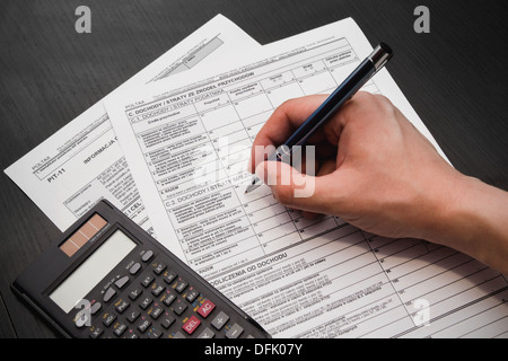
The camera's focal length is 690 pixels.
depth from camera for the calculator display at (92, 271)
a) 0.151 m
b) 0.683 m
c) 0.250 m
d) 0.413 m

d

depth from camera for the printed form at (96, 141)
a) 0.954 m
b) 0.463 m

b

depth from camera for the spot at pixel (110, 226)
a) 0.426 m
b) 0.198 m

a

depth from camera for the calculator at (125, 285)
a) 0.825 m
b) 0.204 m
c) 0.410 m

c

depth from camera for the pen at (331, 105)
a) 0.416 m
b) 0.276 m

a

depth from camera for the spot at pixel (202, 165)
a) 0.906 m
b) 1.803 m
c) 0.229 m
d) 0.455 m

d

